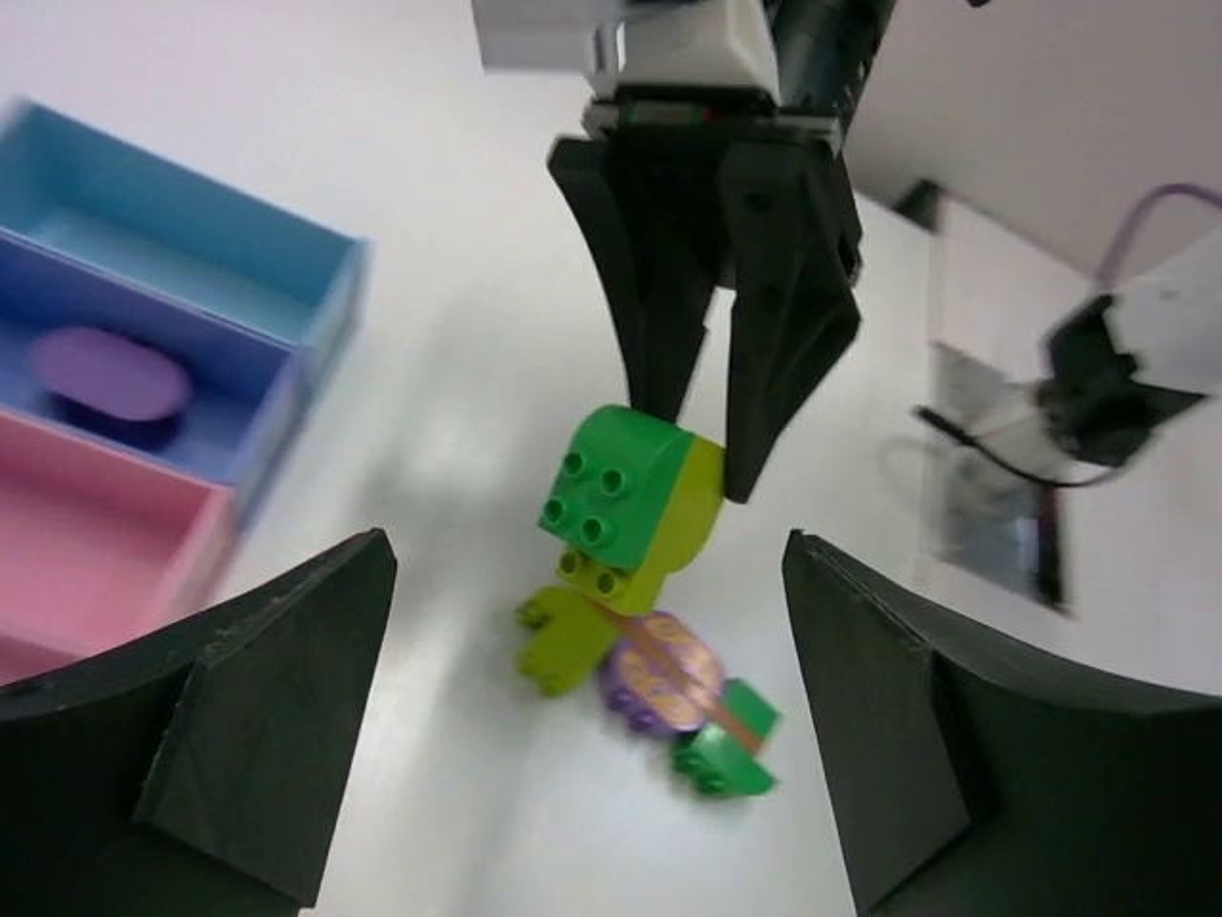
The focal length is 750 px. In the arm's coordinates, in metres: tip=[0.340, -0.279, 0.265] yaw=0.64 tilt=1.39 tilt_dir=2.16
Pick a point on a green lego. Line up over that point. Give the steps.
Green lego: at (625, 457)
Going straight down, the gripper lands at: (454, 742)
Gap right in the image ≈ 0.027 m
Gap up in the image ≈ 0.056 m
Image right, in the arm's axes = (cos(yaw), sin(yaw)) = (cos(0.64), sin(0.64)) = (0.802, 0.597)
Image up, in the arm's axes = (-sin(yaw), cos(yaw)) = (-0.597, 0.802)
Move = gap right × image right + gap up × image up = 0.027 × (0.802, 0.597) + 0.056 × (-0.597, 0.802) = (-0.012, 0.061) m
Goal = tip + move = (0.340, -0.279) + (-0.012, 0.061) = (0.328, -0.218) m
Distance to move = √((-0.012)² + 0.061²) = 0.062 m
Lined up before moving (within 0.02 m)? 0.062 ≥ 0.02, so no
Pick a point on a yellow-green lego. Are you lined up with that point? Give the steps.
Yellow-green lego: at (569, 640)
Going straight down, the gripper lands at: (454, 742)
Gap right in the image ≈ 0.050 m
Gap up in the image ≈ 0.047 m
Image right, in the arm's axes = (cos(yaw), sin(yaw)) = (cos(0.64), sin(0.64)) = (0.802, 0.597)
Image up, in the arm's axes = (-sin(yaw), cos(yaw)) = (-0.597, 0.802)
Move = gap right × image right + gap up × image up = 0.050 × (0.802, 0.597) + 0.047 × (-0.597, 0.802) = (0.012, 0.068) m
Goal = tip + move = (0.340, -0.279) + (0.012, 0.068) = (0.352, -0.211) m
Distance to move = √(0.012² + 0.068²) = 0.069 m
Lined up (within 0.02 m)? 0.069 ≥ 0.02, so no
